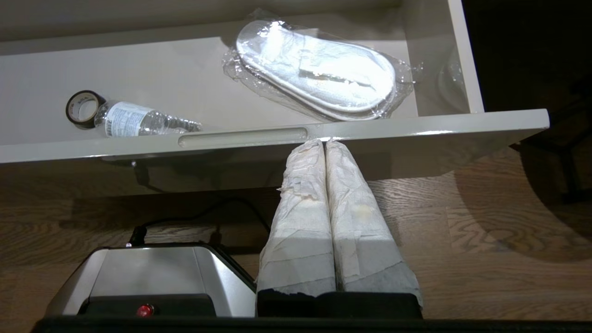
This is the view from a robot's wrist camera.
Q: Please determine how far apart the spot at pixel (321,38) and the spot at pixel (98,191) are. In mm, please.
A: ~435 mm
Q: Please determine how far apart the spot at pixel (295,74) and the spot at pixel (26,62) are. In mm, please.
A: ~508 mm
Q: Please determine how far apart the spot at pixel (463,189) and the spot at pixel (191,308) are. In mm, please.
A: ~751 mm
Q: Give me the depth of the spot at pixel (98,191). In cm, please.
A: ~42.1 cm
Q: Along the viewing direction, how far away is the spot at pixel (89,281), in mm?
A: ~590 mm
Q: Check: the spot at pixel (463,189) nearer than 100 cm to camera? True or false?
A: True
